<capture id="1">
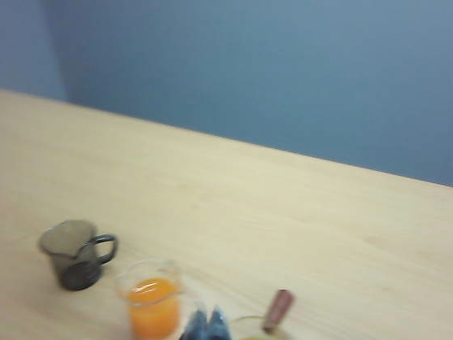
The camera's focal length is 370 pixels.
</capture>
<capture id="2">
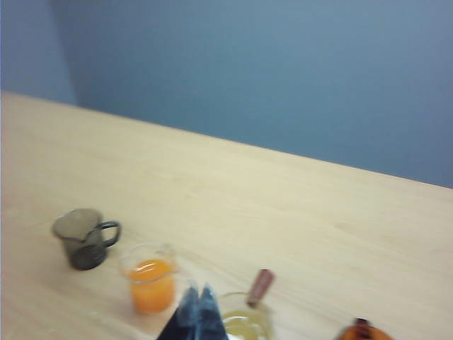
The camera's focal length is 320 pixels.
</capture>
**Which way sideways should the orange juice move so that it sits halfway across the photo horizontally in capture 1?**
right

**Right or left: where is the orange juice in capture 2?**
left

